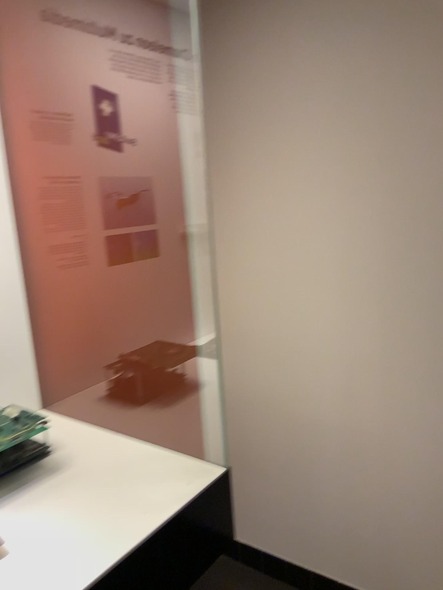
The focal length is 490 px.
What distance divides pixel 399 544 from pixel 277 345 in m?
0.71

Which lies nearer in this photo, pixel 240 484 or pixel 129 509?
pixel 129 509

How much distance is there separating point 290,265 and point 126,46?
0.81 meters

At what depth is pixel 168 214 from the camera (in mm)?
1643

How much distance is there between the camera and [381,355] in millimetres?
1430

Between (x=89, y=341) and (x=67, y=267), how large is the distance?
9.2 inches

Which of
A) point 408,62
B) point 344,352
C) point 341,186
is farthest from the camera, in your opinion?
point 344,352

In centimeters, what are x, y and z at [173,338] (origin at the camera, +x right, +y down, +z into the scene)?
(-17, 18, 171)

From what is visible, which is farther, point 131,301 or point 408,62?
point 131,301

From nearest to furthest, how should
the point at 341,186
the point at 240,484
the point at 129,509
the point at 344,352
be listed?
the point at 129,509 → the point at 341,186 → the point at 344,352 → the point at 240,484

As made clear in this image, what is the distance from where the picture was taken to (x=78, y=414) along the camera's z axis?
4.23ft

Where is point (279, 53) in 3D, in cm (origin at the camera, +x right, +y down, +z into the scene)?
(17, -69, 144)

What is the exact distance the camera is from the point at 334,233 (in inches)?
56.9

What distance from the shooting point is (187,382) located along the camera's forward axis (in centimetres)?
138

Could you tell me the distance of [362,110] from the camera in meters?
1.33

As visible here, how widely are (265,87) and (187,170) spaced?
0.44m

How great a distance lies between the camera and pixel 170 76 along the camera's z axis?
1.57m

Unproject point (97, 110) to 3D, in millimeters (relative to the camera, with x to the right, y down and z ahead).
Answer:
(-340, -490, 1345)

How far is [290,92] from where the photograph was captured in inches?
56.6

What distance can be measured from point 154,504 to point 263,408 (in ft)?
3.13

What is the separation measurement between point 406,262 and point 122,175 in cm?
86

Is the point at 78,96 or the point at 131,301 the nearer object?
the point at 78,96

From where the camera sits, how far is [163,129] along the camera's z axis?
1621 mm
